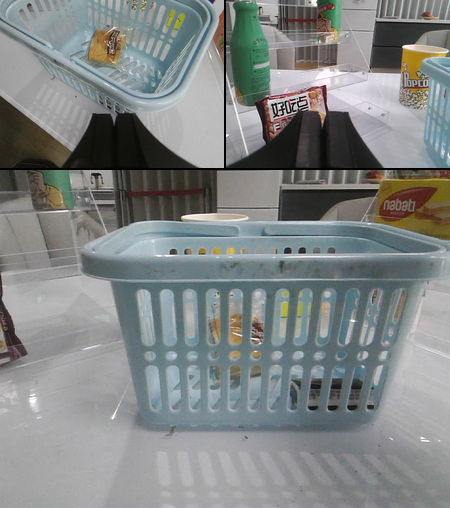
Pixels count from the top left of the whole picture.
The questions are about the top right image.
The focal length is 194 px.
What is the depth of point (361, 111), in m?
0.569
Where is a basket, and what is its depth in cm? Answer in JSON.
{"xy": [438, 110], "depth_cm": 35.3}
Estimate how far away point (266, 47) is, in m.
0.351
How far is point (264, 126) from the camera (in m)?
0.330
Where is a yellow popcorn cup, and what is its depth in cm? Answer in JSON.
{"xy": [418, 78], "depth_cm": 55.4}
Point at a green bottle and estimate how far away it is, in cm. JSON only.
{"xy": [249, 54], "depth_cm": 33.2}
